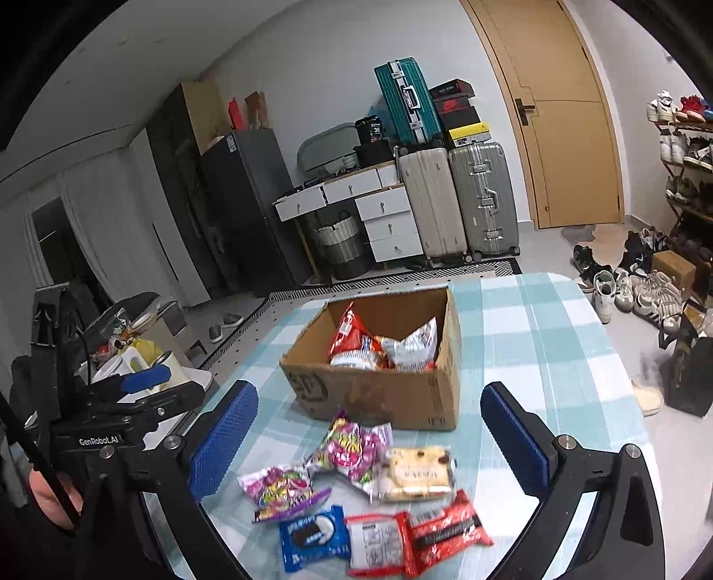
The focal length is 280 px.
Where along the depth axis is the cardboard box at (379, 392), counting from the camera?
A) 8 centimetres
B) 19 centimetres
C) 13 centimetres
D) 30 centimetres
D
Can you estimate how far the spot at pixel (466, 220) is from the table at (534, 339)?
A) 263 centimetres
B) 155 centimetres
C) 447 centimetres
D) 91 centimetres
B
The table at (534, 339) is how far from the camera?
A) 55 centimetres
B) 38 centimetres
B
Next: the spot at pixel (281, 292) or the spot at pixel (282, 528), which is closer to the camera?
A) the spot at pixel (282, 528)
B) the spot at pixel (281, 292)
A
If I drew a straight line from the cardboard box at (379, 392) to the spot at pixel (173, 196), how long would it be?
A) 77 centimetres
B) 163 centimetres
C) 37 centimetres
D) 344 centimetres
D
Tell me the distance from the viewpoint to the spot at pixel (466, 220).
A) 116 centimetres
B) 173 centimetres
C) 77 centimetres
B
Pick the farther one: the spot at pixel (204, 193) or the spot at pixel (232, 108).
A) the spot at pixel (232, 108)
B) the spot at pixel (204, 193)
B
